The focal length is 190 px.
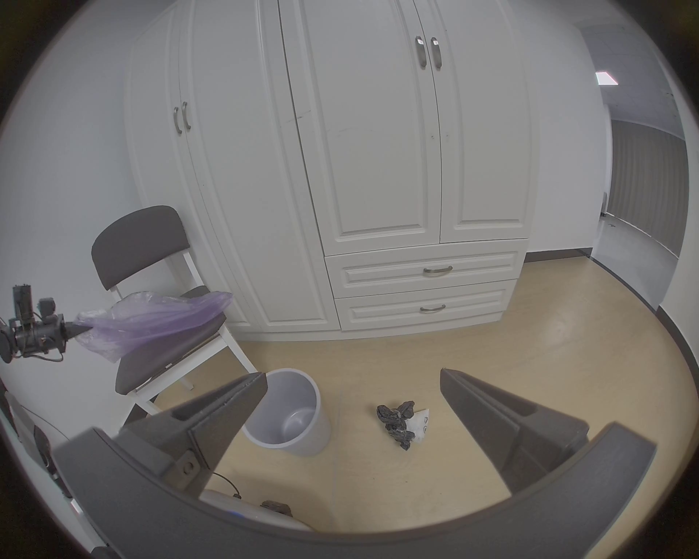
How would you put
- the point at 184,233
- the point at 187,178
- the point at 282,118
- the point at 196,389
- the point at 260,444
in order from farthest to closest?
the point at 196,389, the point at 184,233, the point at 187,178, the point at 282,118, the point at 260,444

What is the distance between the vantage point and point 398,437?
42.7 cm

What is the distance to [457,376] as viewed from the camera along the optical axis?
0.261 feet

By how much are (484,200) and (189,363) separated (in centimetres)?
100.1

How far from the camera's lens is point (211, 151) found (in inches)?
17.89

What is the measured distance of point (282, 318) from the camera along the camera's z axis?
823 millimetres

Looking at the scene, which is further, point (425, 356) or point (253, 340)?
point (253, 340)

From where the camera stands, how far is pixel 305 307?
30.66 inches

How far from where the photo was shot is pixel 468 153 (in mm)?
442

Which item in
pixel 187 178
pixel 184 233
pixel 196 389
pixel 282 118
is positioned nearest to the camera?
pixel 282 118

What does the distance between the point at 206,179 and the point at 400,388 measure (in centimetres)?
101.9

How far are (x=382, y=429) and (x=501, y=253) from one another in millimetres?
763

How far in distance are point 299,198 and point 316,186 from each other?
0.066 meters

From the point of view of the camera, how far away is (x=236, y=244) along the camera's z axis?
0.633 meters

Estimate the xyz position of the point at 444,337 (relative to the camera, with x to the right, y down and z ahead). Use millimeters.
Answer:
(440, 264, 801)

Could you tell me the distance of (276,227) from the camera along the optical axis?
59.6 centimetres

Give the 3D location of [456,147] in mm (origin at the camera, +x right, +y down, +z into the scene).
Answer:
(314, -387, 439)

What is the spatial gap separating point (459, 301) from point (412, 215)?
42.9 cm

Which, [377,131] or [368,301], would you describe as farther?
[368,301]

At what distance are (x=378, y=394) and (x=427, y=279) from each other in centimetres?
46.7

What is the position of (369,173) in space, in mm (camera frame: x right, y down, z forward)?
(58, -306, 500)

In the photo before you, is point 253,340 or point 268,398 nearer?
point 268,398

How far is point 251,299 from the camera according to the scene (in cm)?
77.2
